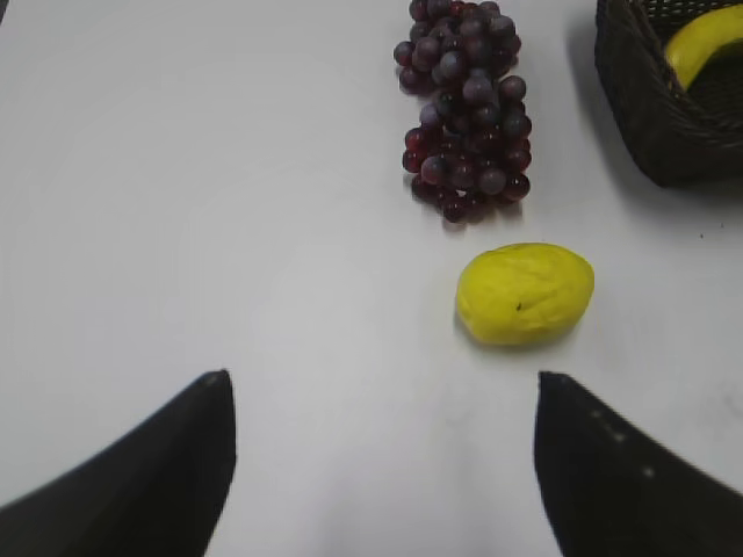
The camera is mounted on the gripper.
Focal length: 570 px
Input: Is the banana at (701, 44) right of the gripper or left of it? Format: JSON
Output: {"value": "right"}
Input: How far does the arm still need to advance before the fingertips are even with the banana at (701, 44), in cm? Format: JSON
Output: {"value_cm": 33.6}
